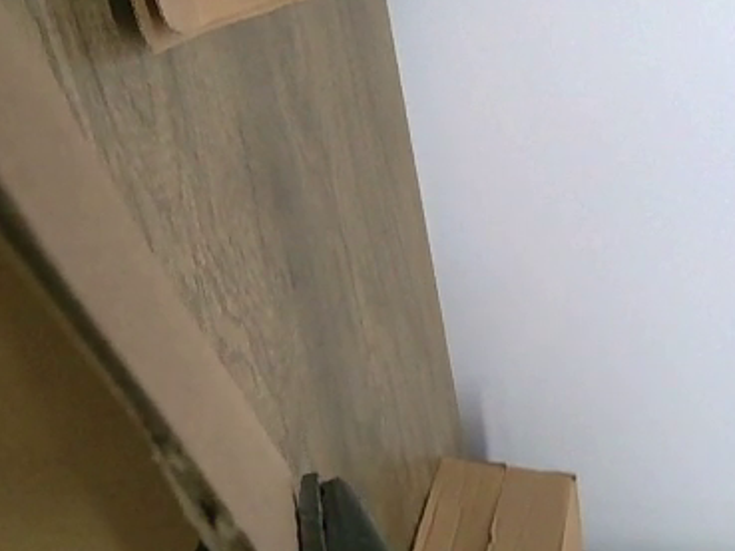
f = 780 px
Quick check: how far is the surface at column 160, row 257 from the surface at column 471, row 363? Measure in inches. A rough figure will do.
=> 19 inches
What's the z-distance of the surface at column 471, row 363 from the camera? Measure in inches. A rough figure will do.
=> 29 inches
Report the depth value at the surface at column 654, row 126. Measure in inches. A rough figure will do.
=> 23 inches
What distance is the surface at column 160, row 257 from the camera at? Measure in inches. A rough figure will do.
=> 12 inches
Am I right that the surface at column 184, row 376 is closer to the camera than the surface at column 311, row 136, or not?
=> yes
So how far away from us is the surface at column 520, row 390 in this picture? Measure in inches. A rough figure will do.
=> 29 inches
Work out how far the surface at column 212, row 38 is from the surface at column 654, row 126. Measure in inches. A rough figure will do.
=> 15 inches
